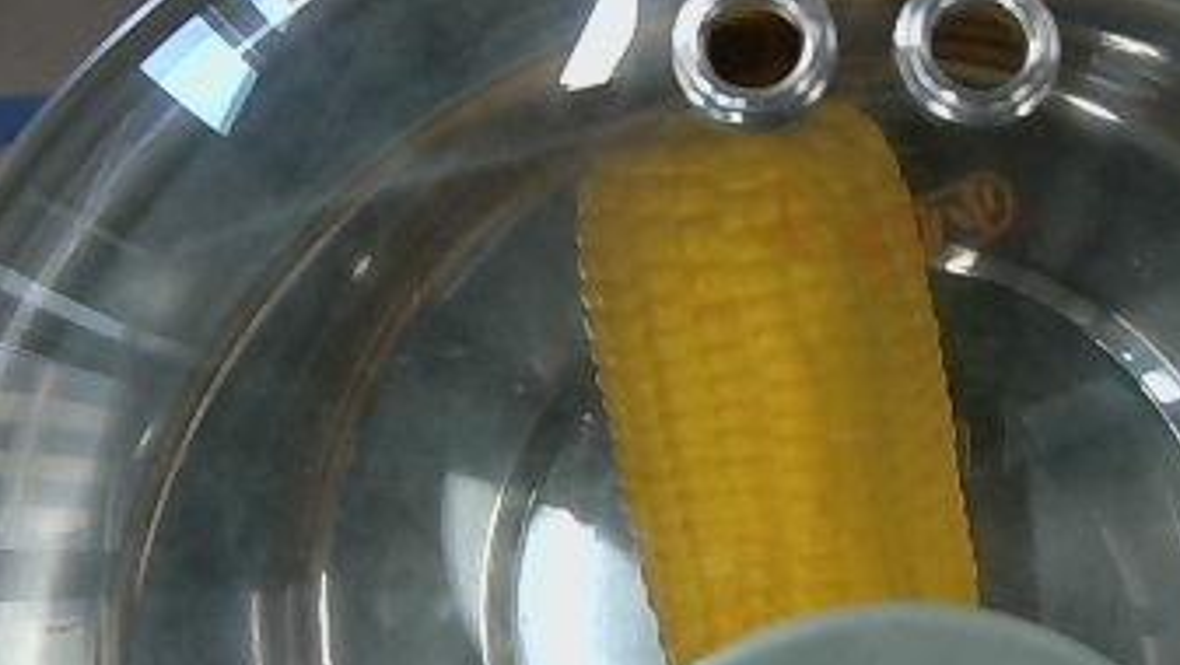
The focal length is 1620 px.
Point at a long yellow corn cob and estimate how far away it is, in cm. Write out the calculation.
Position in the image: (765, 341)
Edges: (609, 408), (937, 338)
Size in pixels = √((937 − 609)² + (408 − 338)²) = 335 px
Physical size ≈ 4.9 cm
Distance from the camera = focal length × physical size ÷ size in pixels = 1620 × 4.9 ÷ 335 = 23.7 cm
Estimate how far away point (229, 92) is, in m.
0.180
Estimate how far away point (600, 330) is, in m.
0.238
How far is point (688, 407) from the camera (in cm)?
22.9
